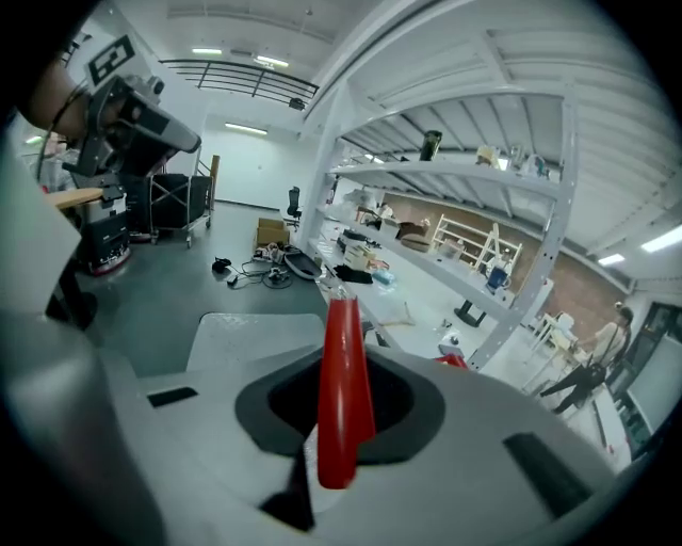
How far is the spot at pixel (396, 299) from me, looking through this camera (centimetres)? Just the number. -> 114.9
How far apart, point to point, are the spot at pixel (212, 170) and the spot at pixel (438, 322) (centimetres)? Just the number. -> 485.0
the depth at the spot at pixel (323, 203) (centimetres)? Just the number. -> 187.4
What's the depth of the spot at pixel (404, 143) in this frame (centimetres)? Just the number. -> 124.8
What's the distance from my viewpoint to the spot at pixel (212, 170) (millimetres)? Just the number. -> 2736
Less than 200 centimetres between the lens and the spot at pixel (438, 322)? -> yes
